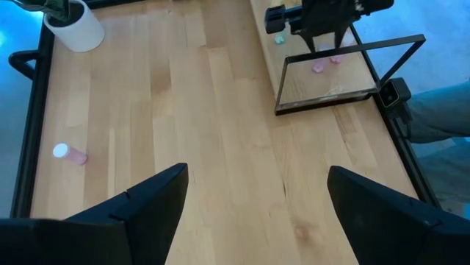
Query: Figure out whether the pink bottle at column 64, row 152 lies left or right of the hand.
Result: That's left.
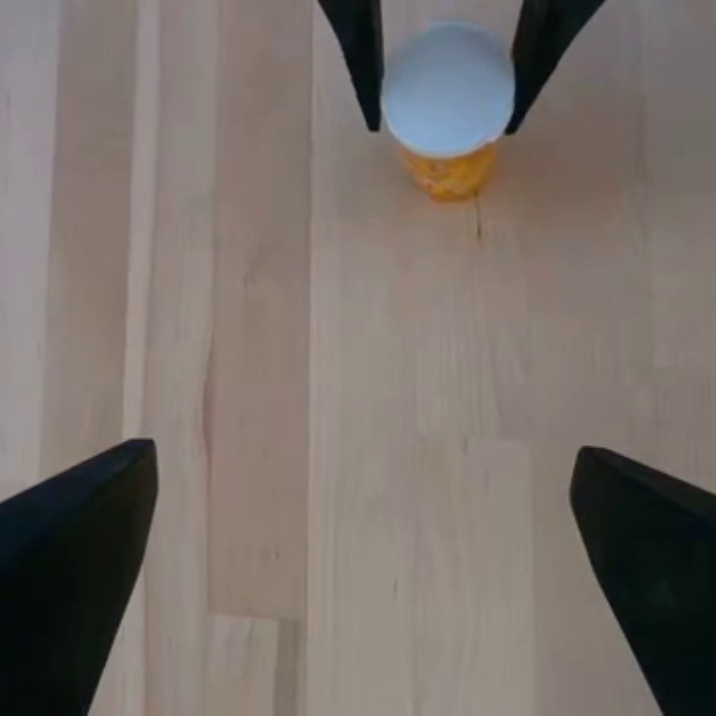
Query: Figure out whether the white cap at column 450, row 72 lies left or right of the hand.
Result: That's right.
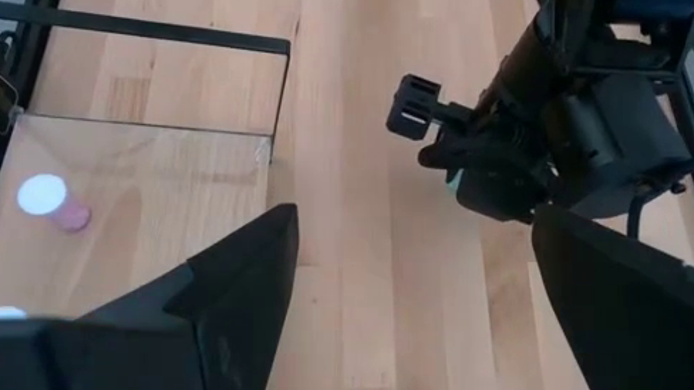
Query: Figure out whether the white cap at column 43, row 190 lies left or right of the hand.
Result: That's left.
